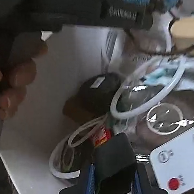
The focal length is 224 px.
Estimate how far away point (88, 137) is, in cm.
22.7
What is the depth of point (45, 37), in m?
0.212
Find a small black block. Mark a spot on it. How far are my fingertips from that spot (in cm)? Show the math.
Where the fingertips would meet: pixel (115, 174), depth ≈ 12.9 cm
Small black block: pixel (114, 170), depth ≈ 11.3 cm
Forward = object depth - fingertip depth = 11.3 - 12.9 = -1.6 cm
Right of the fingertips ≈ -0.1 cm
Down from the fingertips ≈ -0.7 cm
Total distance = √(forward² + right² + down²) = √((-1.6)² + (-0.1)² + (-0.7)²) = 1.7 cm
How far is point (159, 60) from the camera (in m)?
0.217
